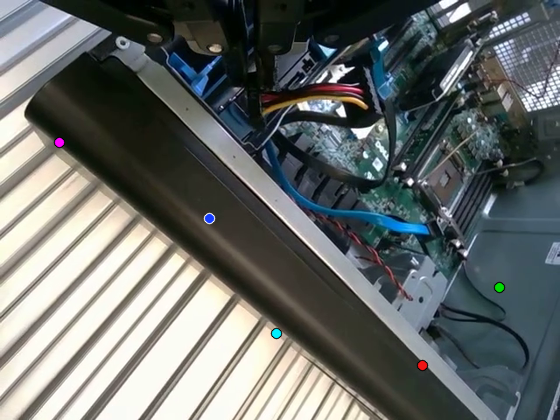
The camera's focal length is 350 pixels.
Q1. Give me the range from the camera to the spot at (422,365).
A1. 209 millimetres

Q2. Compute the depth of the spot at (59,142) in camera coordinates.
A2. 131 millimetres

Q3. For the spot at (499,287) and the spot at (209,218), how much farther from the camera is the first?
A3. 247 millimetres

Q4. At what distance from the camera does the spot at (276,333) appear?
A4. 352 millimetres

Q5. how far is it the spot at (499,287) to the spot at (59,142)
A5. 445 millimetres

